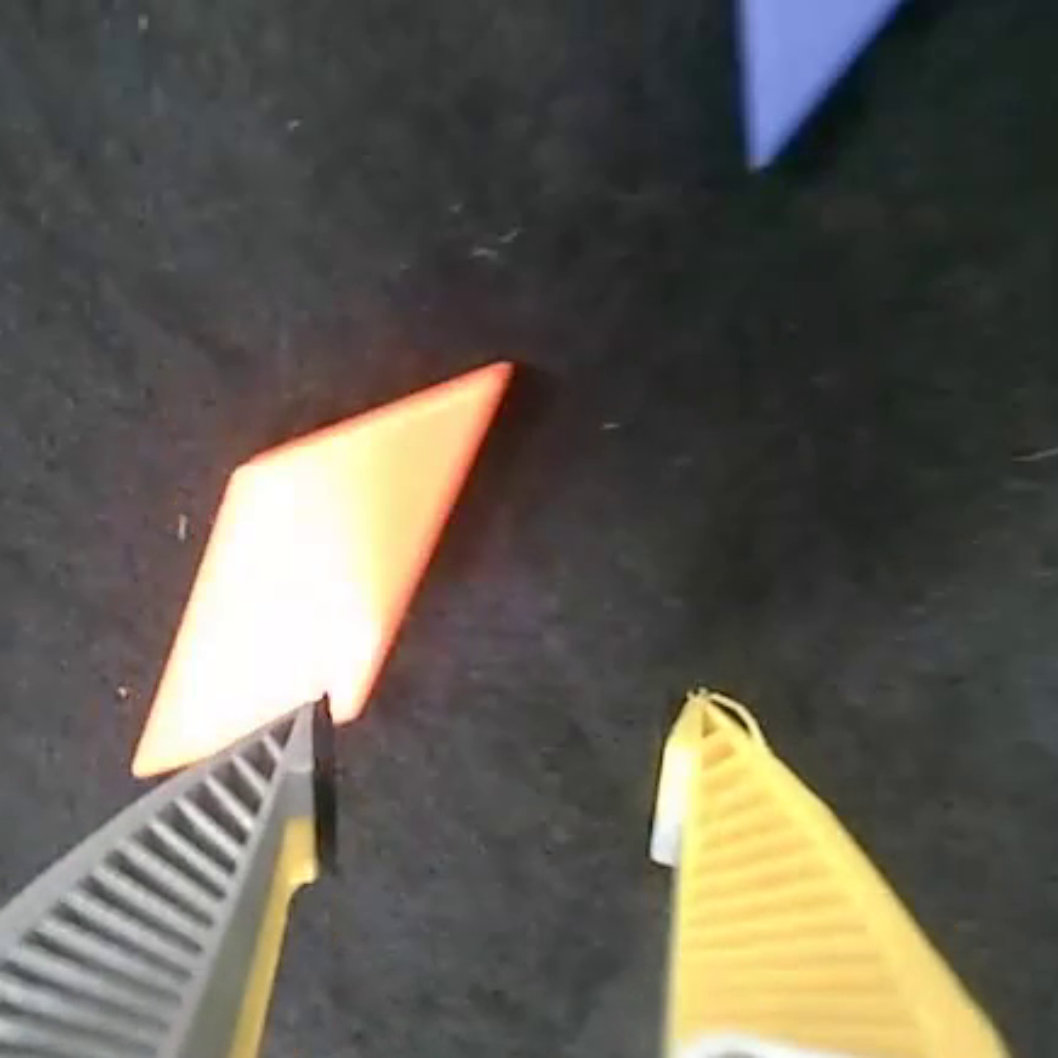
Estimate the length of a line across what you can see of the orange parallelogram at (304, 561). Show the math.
Actual size ≈ 2.9 cm
Opposite edges: (215, 521), (405, 607)
Size in the image = sqrt((405 - 215)^2 + (607 - 521)^2) = 209 px
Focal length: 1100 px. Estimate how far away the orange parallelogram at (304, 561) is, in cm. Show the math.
Distance from the camera = focal length * actual size / size in the image = 1100 * 2.9 / 209 = 15.3 cm
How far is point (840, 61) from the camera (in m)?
0.110
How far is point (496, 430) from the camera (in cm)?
13.9
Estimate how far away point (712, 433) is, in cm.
13.3
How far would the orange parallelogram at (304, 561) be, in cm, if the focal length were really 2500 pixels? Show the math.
Distance from the camera = focal length * actual size / size in the image = 2500 * 2.9 / 209 = 34.7 cm
